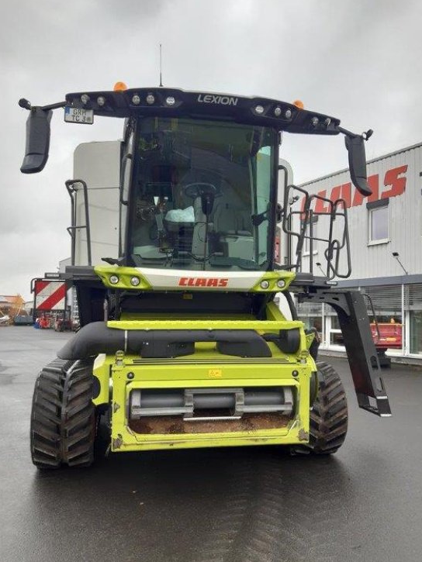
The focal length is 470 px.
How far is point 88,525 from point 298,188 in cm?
320

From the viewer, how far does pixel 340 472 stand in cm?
439

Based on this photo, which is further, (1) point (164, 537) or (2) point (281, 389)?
(2) point (281, 389)

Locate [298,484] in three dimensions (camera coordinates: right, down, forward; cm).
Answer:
(75, 176, 405)

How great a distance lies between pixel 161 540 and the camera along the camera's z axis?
10.2ft

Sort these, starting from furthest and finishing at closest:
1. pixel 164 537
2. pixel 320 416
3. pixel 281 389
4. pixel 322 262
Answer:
pixel 322 262 > pixel 320 416 > pixel 281 389 > pixel 164 537

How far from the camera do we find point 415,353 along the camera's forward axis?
13356mm

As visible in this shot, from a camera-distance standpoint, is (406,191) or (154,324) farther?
(406,191)

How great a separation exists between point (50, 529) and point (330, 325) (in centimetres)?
1406

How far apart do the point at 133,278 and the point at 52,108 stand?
150 centimetres

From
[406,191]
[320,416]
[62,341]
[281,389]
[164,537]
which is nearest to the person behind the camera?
[164,537]

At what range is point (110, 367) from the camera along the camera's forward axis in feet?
11.7

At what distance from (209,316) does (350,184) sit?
12.5 meters

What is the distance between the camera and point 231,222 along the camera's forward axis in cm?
432

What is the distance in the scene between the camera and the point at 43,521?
3.44m

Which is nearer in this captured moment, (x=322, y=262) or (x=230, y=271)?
(x=230, y=271)

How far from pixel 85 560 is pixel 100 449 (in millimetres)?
2133

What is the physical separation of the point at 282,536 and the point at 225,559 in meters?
0.49

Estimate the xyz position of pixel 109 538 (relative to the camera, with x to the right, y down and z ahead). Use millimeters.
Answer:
(-679, 1726, 3157)

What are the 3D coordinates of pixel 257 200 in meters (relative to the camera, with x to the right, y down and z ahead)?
(0.44, -0.75, 4.39)

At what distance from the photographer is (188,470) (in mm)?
4409

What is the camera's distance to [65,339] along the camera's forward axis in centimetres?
2817

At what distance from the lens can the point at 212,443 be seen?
347cm
